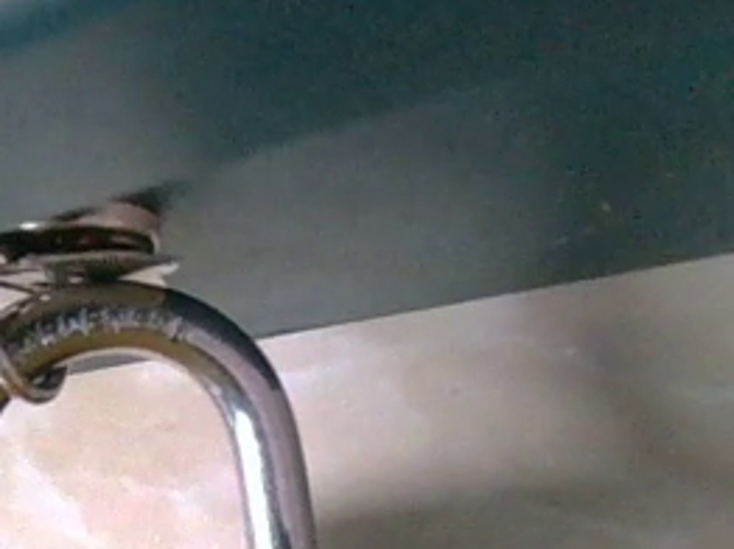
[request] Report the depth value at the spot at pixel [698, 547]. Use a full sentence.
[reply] The camera is separated from the spot at pixel [698, 547] by 9.0 cm.
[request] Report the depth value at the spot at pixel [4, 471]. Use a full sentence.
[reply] The camera is separated from the spot at pixel [4, 471] by 13.0 cm.
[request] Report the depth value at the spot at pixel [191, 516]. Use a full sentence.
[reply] The camera is separated from the spot at pixel [191, 516] by 11.5 cm.
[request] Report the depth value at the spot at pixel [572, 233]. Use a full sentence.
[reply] The camera is separated from the spot at pixel [572, 233] by 7.9 cm.
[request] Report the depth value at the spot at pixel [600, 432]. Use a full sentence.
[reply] The camera is separated from the spot at pixel [600, 432] by 9.5 cm.
